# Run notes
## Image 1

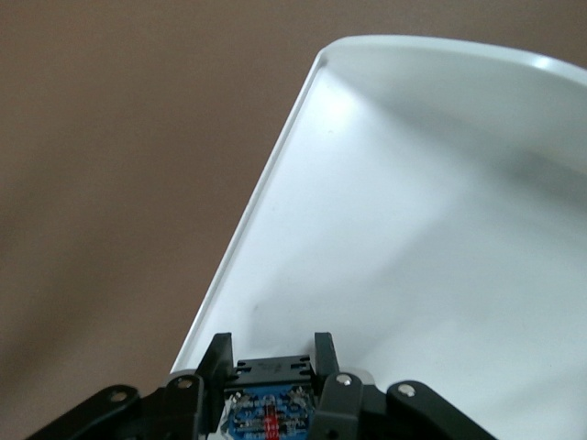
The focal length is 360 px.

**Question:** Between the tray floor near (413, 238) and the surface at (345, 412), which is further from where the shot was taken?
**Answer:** tray floor near (413, 238)

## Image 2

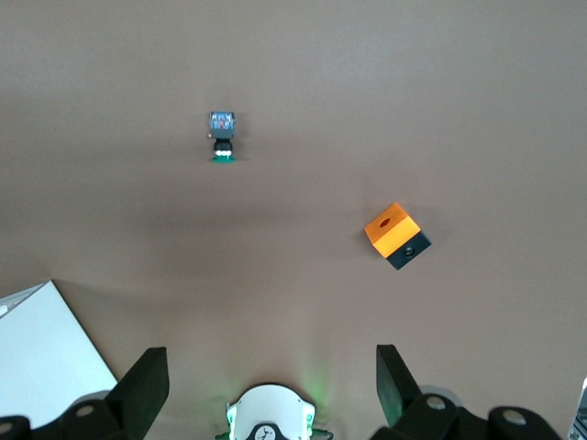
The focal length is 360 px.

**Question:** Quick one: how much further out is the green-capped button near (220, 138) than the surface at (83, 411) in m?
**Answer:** 0.454

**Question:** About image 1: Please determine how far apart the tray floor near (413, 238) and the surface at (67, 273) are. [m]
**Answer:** 0.335

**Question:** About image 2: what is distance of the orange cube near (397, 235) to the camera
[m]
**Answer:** 0.553

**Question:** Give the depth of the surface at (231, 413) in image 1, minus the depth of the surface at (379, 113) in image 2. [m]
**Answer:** -0.436

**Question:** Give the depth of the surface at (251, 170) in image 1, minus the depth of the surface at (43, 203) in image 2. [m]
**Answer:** -0.284

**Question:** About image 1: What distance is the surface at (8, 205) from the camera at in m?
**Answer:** 0.343

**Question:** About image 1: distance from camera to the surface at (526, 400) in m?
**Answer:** 0.187

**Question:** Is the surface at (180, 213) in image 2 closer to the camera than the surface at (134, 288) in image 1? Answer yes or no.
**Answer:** no

